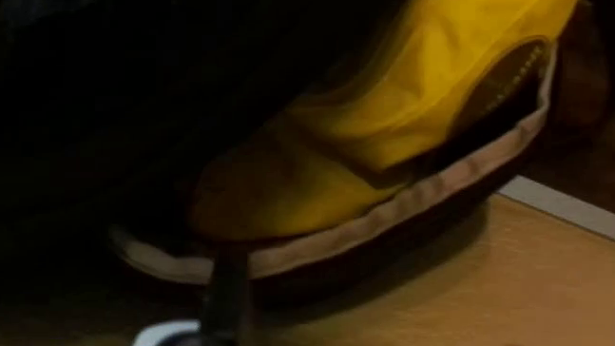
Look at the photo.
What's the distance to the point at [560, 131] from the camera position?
about 36.2 centimeters
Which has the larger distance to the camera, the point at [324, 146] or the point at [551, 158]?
the point at [551, 158]
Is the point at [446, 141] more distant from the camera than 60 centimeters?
no
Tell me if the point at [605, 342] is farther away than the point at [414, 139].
yes
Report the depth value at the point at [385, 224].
about 27.8 centimeters
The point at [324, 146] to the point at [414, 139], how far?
about 3.5 centimeters
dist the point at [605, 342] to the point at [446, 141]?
about 12.2 centimeters
